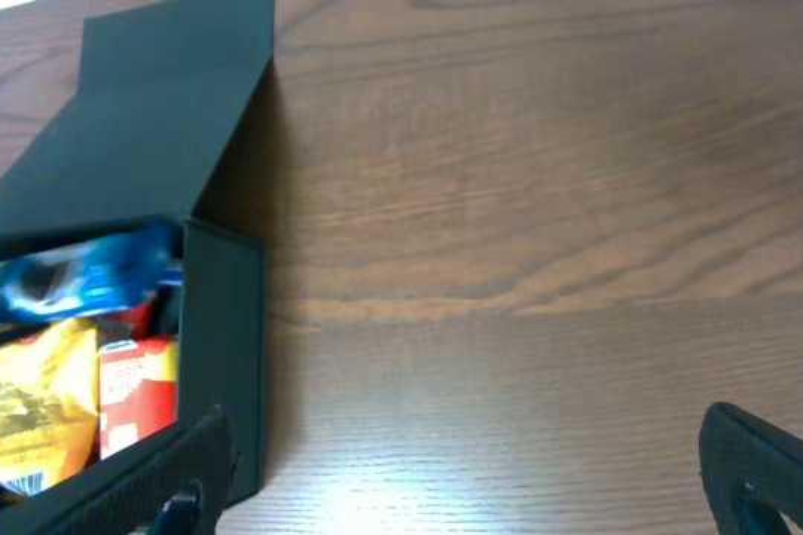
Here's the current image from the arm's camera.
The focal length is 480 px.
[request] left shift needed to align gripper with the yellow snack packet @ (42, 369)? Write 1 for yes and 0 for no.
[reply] 1
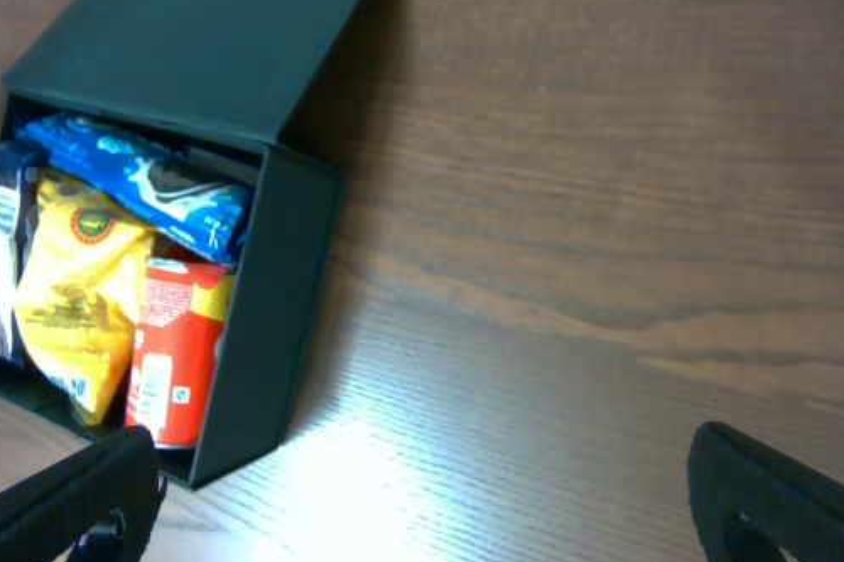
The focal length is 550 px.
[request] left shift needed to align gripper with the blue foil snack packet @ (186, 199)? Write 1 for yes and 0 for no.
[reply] 1
